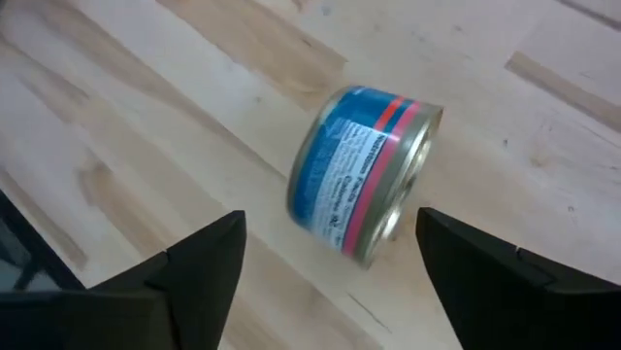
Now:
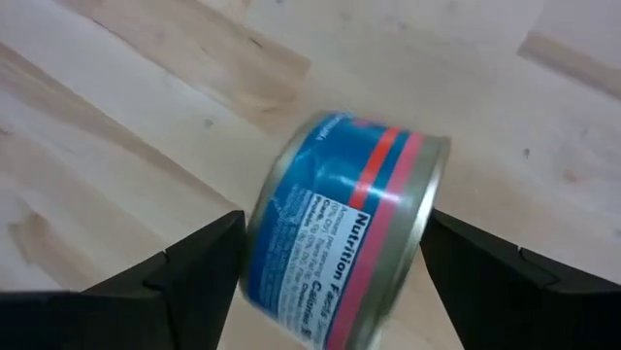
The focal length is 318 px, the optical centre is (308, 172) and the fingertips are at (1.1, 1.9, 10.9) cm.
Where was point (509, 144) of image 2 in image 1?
[494, 134]
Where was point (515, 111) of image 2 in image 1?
[500, 110]
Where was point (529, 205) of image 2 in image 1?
[504, 182]
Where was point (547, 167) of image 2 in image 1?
[520, 154]
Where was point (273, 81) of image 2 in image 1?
[315, 71]
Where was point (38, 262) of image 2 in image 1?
[99, 205]
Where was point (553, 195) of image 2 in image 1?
[523, 176]
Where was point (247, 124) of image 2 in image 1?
[290, 102]
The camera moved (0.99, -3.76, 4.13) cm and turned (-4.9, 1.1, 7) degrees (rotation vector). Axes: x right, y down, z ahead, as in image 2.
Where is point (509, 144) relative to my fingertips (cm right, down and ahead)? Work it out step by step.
In image 1: (494, 134)
Lens distortion: small
Without the rotation = (494, 134) rotated by (4.9, -1.1, -7) degrees = (481, 84)
Parallax in y = 84 − 144 = -60 px
Pixels from centre = 84 − 172 = -88 px
Depth = (focal length × move down − pixels from centre × move ahead) ÷ parallax = (318 × (-3.76) − (-88) × 4.13) ÷ (-60) = (-1195.68 − (-363.44)) ÷ (-60) = -832.24 ÷ (-60) = 13.9 cm
Right of the camera = (x − centre x) × depth ÷ focal length = (509 − 308) × 13.9 ÷ 318 = 8.8 cm
Down from the camera = (y − centre y) × depth ÷ focal length = (144 − 172) × 13.9 ÷ 318 = -1.2 cm
Offset = (right, down, depth) − fingertips = (8.8, -1.2, 13.9) − (1.1, 1.9, 10.9) = (7.7, -3.1, 3.0) cm
Would closing now pinch that exact spot? no
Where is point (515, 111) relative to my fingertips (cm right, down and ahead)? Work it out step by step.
In image 1: (500, 110)
Lens distortion: small
Without the rotation = (500, 110) rotated by (4.9, -1.1, -7) degrees = (485, 59)
Parallax in y = 59 − 111 = -52 px
Pixels from centre = 59 − 172 = -113 px
Depth = (focal length × move down − pixels from centre × move ahead) ÷ parallax = (318 × (-3.76) − (-113) × 4.13) ÷ (-52) = (-1195.68 − (-466.69)) ÷ (-52) = -728.99 ÷ (-52) = 14.0 cm
Right of the camera = (x − centre x) × depth ÷ focal length = (515 − 308) × 14.0 ÷ 318 = 9.1 cm
Down from the camera = (y − centre y) × depth ÷ focal length = (111 − 172) × 14.0 ÷ 318 = -2.7 cm
Offset = (right, down, depth) − fingertips = (9.1, -2.7, 14.0) − (1.1, 1.9, 10.9) = (8.0, -4.6, 3.1) cm
Would closing now pinch that exact spot? no
